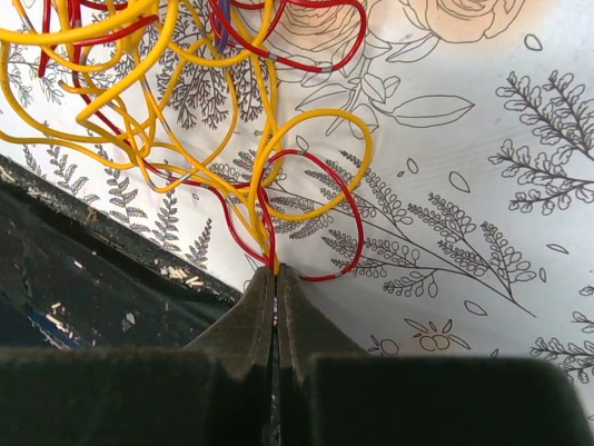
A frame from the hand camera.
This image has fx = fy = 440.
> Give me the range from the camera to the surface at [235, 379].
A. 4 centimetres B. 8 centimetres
A. 4 centimetres
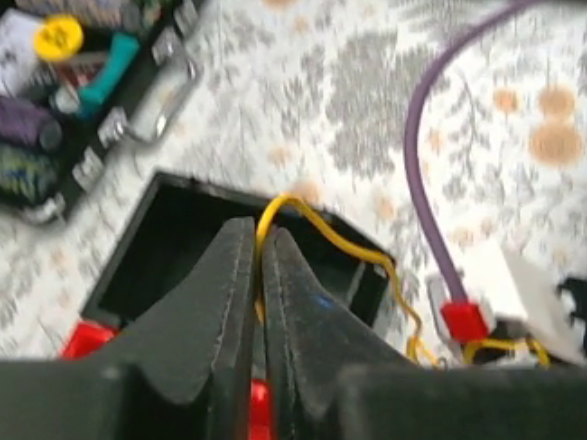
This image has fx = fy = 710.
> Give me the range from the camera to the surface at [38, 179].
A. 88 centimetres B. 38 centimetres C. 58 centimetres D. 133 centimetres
C. 58 centimetres
